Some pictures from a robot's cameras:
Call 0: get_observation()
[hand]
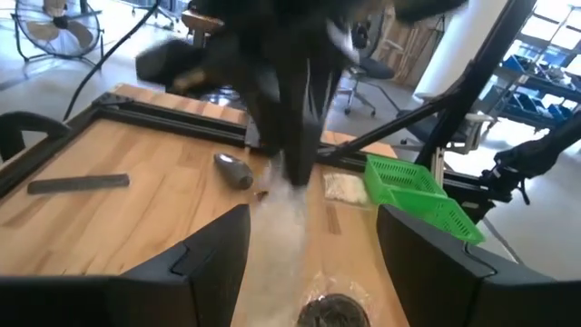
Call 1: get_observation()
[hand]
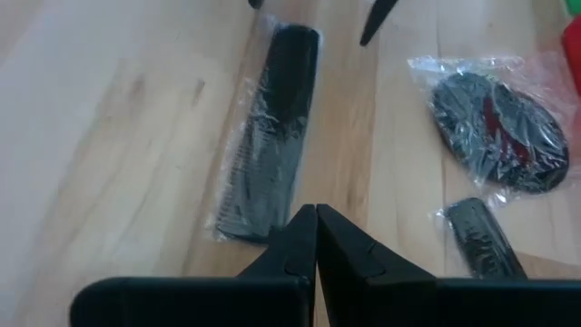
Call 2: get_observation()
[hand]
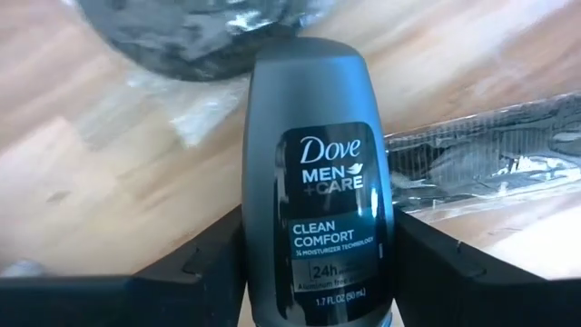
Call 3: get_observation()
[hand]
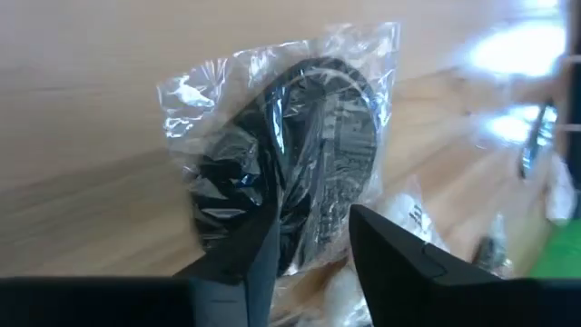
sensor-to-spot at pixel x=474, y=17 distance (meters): 0.213
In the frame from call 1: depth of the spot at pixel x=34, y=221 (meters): 0.106
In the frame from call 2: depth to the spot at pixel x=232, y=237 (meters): 0.077
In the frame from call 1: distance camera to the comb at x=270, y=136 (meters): 0.142
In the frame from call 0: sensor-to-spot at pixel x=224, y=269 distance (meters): 0.075
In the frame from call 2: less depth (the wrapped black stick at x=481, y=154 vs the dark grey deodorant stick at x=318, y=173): dark grey deodorant stick
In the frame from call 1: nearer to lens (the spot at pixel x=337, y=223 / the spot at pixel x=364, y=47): spot at pixel x=337, y=223
